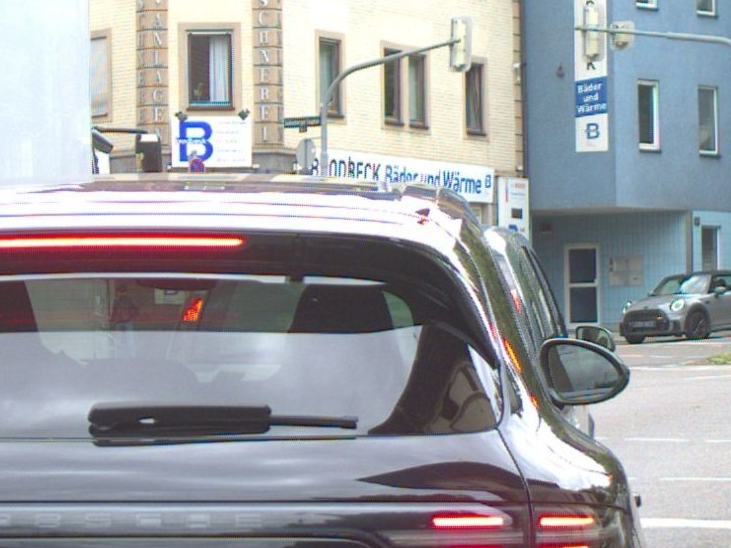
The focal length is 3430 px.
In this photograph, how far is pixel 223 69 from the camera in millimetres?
74293

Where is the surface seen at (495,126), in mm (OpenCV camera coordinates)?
(2887, -3254, 76445)

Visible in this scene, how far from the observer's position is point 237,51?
2923 inches

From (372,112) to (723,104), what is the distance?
12.1m

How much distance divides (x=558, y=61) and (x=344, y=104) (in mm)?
9934

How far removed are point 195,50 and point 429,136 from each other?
6988mm

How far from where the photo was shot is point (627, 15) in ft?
209

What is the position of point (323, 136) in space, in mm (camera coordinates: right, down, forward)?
(-864, -2777, 69756)

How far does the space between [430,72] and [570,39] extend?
6.08 m

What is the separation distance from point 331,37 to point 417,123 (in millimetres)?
4001

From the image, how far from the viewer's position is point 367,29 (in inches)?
2813

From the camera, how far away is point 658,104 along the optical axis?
7851cm

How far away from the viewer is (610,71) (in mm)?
78494

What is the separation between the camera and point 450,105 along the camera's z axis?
75.1 meters

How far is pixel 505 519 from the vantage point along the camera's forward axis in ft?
18.8

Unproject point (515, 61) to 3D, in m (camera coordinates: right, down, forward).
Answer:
(3.38, -4.76, 77.60)

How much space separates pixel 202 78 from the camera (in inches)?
2714

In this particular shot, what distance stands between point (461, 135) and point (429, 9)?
9.97 feet
